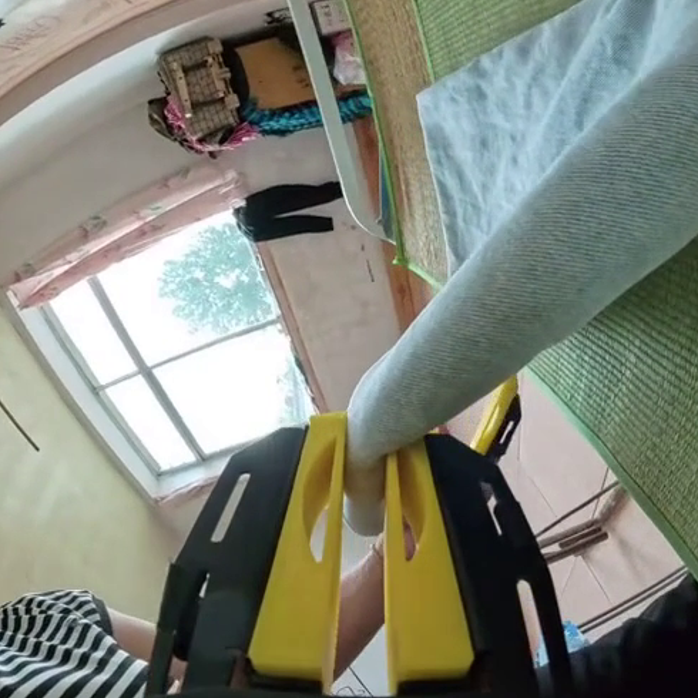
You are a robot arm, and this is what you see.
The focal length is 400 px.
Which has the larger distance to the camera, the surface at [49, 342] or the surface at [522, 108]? The surface at [49, 342].
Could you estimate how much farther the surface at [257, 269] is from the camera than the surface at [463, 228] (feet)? About 9.0 feet.
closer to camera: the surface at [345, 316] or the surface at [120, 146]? The surface at [120, 146].
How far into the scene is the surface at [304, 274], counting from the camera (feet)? About 9.8 feet.
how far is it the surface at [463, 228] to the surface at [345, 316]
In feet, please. About 9.1 feet.
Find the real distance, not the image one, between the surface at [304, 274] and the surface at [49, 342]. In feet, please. About 7.6 feet.
